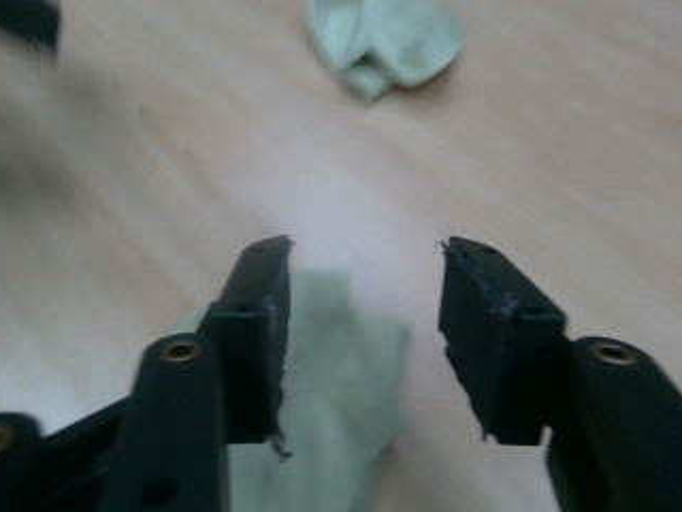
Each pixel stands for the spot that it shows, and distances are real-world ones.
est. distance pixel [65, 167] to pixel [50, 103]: 0.049m
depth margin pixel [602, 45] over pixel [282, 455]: 0.158m
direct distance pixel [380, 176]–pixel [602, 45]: 0.199m
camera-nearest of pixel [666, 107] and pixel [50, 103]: Pixel [50, 103]
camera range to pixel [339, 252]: 0.209m
